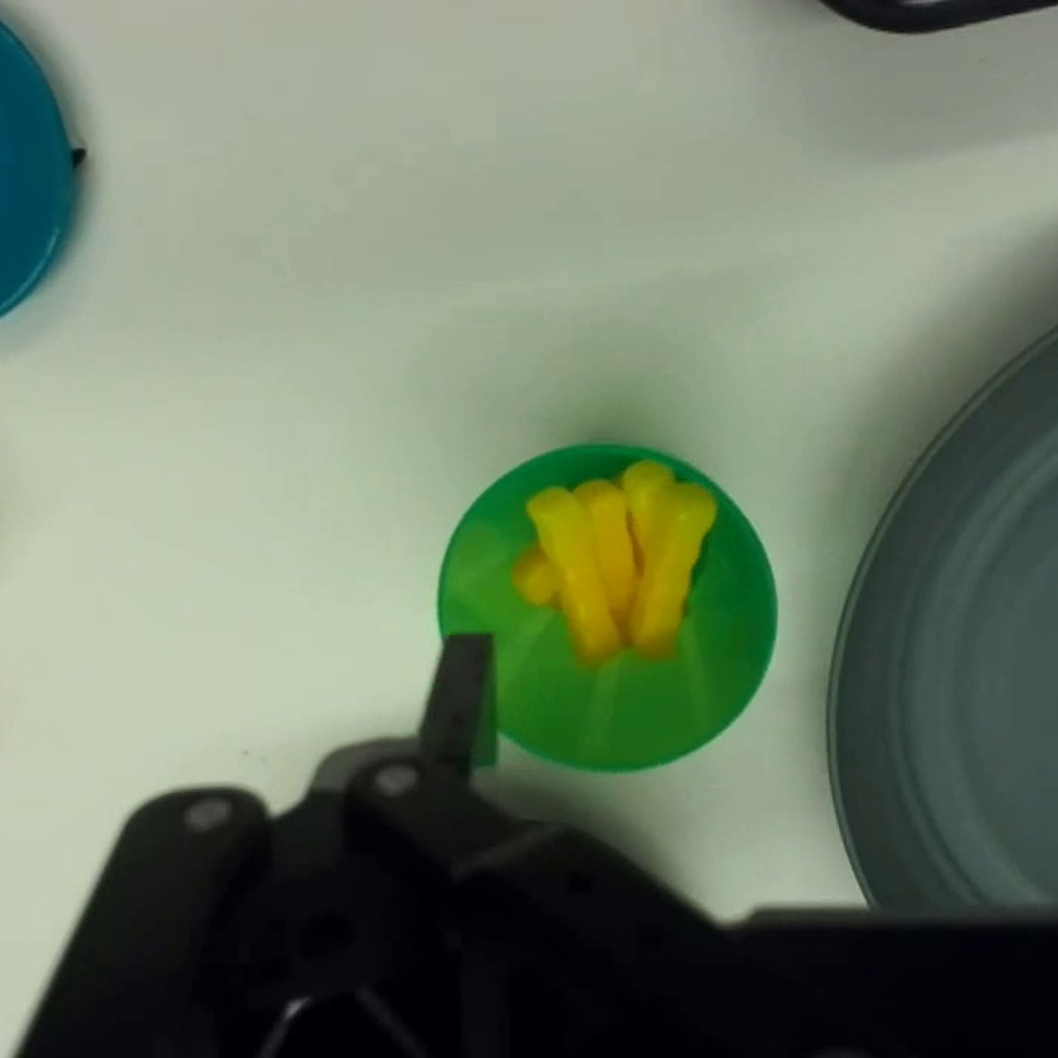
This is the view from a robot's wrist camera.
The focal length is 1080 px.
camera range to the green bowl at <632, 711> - 27.2 cm
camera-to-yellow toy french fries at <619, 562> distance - 27.6 cm
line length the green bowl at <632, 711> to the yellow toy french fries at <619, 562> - 3.8 cm
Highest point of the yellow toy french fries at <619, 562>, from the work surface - 5.1 cm
